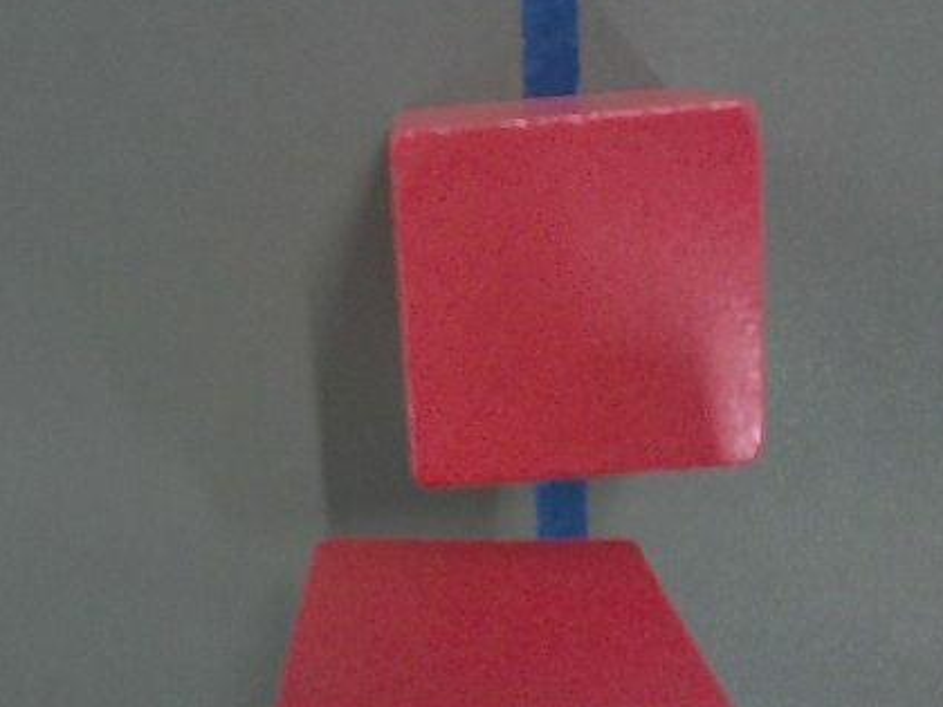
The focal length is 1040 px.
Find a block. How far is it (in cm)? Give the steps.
Location: (580, 232)
Opposite edges: (399, 298), (762, 274)
Apparent size = √((762 - 399)² + (298 - 274)²) = 364 px
True size ≈ 4.8 cm
Distance from the camera = focal length · true size / apparent size = 1040 · 4.8 / 364 = 13.7 cm
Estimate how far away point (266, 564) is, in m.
0.202
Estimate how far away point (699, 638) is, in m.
0.202
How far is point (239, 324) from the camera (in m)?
0.192
